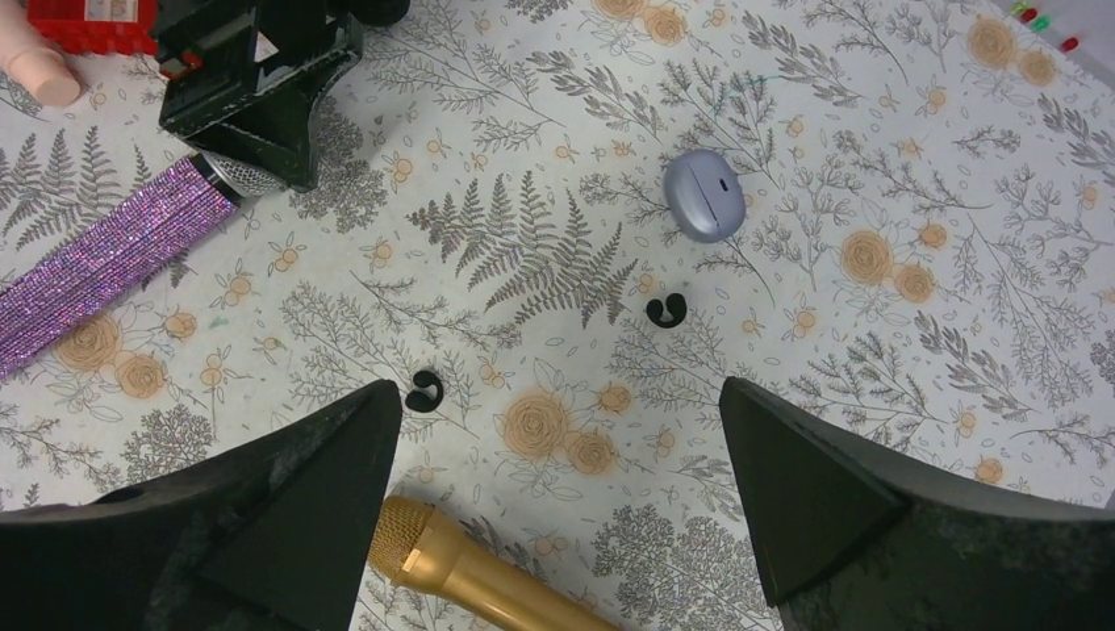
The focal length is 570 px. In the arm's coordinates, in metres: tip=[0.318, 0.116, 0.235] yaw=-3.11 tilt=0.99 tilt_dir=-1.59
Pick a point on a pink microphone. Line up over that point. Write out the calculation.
Pink microphone: pixel (33, 62)
Spot straight below the gripper: (534, 389)
Offset right in the image: about -0.309 m
Offset up in the image: about 0.199 m
Image right, in the arm's axes = (cos(yaw), sin(yaw)) = (cos(-3.11), sin(-3.11)) = (-1.000, -0.032)
Image up, in the arm's axes = (-sin(yaw), cos(yaw)) = (0.032, -1.000)
Move = offset right * image right + offset up * image up = -0.309 * (-1.000, -0.032) + 0.199 * (0.032, -1.000) = (0.315, -0.189) m
New position = tip + move = (0.318, 0.116) + (0.315, -0.189) = (0.633, -0.073) m
Distance to move = sqrt(0.315^2 + (-0.189)^2) = 0.367 m
Already lined up (within 0.02 m)? 0.367 >= 0.02, so no
